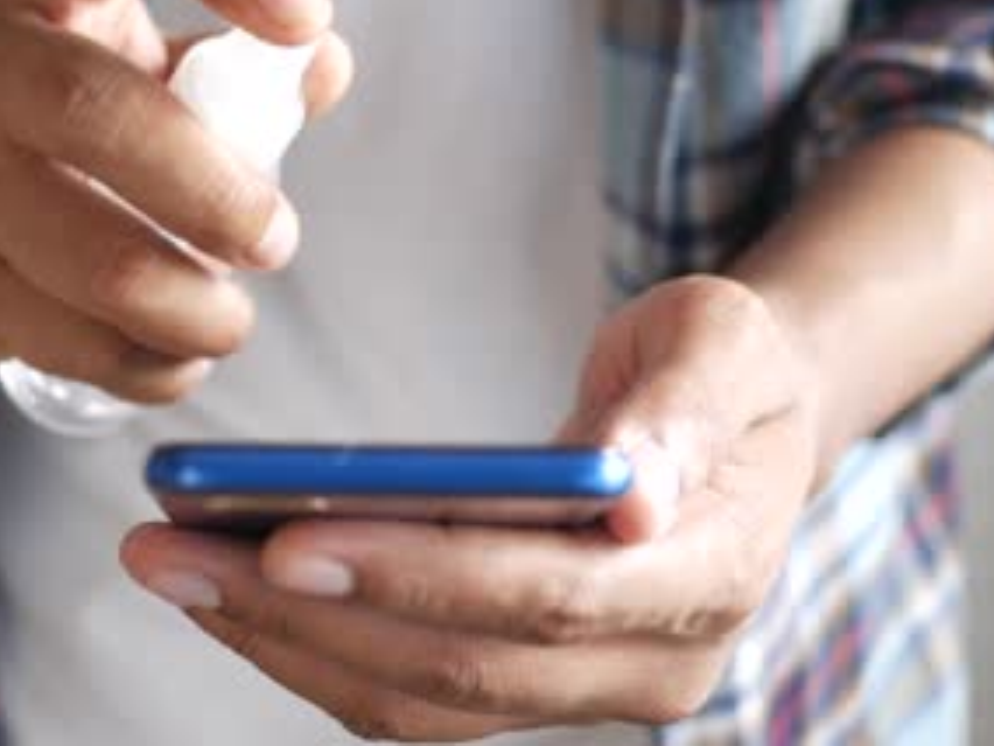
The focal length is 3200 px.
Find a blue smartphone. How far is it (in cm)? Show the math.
Location: (383, 485)
Endpoints: (145, 481), (631, 481)
Span in pixels = 631 - 145 = 486 px
Physical span: about 7.7 cm
Distance = focal length * physical span / span in pixels = 3200 * 7.7 / 486 = 50.7 cm
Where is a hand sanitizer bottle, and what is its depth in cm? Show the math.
Location: (250, 127)
Endpoints: (47, 429), (274, 47)
Span in pixels = sqrt((274 - 47)^2 + (429 - 47)^2) = 444 px
Physical span: about 8.5 cm
Distance = focal length * physical span / span in pixels = 3200 * 8.5 / 444 = 61.3 cm
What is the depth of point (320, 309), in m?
0.77
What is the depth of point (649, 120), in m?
0.75
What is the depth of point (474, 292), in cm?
77.6
